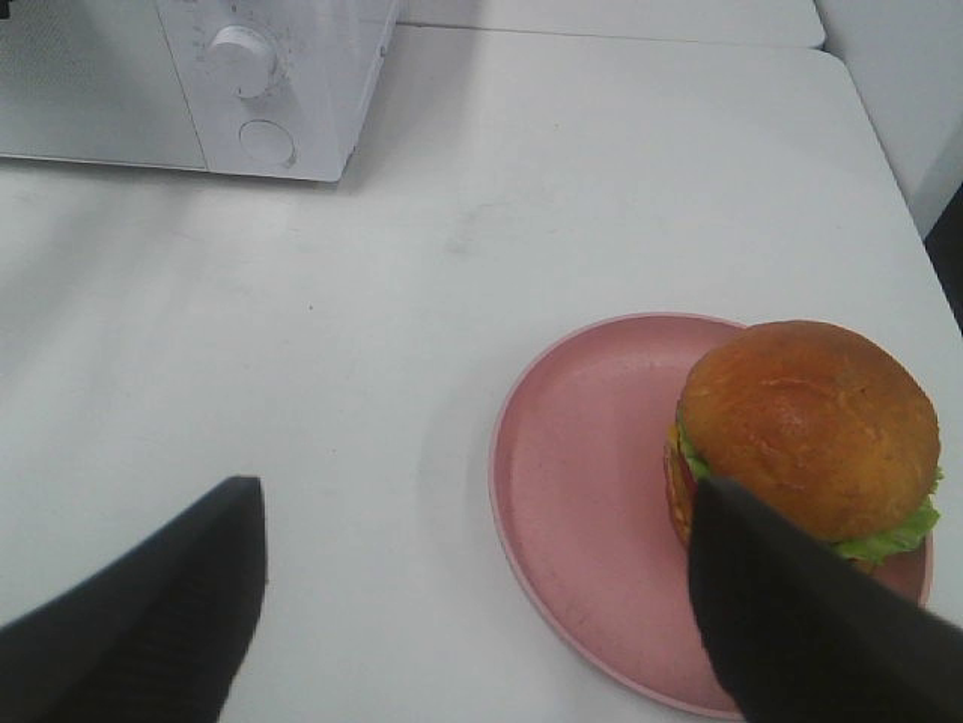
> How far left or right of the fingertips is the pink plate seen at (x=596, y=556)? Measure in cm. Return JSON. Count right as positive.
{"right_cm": 5.9}
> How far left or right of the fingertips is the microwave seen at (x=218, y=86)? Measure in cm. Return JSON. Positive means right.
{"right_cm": -15.2}
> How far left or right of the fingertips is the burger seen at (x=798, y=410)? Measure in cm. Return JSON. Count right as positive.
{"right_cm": 13.0}
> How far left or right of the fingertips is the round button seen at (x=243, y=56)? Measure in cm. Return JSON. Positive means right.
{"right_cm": -12.7}
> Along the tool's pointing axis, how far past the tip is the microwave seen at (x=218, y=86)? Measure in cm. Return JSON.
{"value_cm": 38.8}
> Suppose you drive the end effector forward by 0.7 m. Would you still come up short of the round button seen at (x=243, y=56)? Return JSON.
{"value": false}
